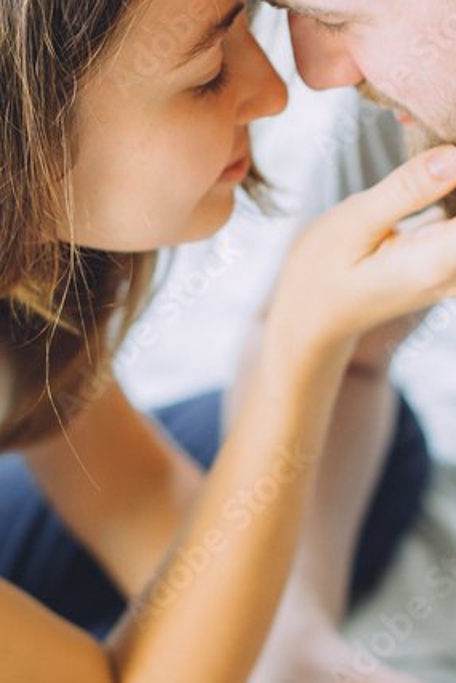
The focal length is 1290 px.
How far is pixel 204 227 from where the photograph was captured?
39.3 inches

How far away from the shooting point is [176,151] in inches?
35.4

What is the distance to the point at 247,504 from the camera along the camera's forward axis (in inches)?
37.6

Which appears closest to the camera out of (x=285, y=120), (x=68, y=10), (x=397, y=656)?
(x=68, y=10)

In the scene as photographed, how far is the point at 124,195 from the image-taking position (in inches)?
36.3

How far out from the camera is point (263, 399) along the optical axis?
0.97 meters

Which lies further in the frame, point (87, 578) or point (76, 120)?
point (87, 578)

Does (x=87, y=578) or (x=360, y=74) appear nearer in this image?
(x=360, y=74)

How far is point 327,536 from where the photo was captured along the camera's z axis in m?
1.18

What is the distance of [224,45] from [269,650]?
516 millimetres

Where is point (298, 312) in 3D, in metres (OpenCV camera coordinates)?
(0.05, -0.02, 0.94)

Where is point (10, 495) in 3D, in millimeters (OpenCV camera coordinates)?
(-211, 149, 1267)

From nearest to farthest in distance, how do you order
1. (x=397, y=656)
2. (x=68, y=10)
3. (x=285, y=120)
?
(x=68, y=10), (x=397, y=656), (x=285, y=120)

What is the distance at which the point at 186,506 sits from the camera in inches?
47.6

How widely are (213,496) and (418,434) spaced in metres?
0.39

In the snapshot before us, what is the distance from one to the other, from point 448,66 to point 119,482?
0.52m

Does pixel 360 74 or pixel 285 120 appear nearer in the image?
pixel 360 74

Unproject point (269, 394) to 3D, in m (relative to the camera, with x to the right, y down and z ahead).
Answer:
(0.03, 0.04, 0.97)

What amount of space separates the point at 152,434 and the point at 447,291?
0.41m

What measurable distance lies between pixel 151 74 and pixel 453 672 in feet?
2.01

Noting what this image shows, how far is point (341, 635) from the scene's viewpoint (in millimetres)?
1161

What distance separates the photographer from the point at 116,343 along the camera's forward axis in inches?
45.2

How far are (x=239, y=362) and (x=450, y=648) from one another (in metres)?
0.33
